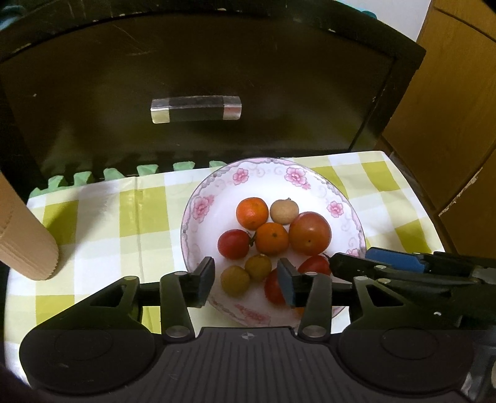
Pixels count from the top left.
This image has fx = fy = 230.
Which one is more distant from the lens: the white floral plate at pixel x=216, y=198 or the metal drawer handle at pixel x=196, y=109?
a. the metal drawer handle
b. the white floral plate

b

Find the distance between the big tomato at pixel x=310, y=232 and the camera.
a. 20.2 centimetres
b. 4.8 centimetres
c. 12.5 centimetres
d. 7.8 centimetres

a

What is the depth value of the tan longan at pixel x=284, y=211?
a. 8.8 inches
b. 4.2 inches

a

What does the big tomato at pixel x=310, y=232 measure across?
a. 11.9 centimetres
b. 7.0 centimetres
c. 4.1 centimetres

c

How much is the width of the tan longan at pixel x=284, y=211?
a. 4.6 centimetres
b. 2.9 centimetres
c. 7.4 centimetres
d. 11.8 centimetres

b

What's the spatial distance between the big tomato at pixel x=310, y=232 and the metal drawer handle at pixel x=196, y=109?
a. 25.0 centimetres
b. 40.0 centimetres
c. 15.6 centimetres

c

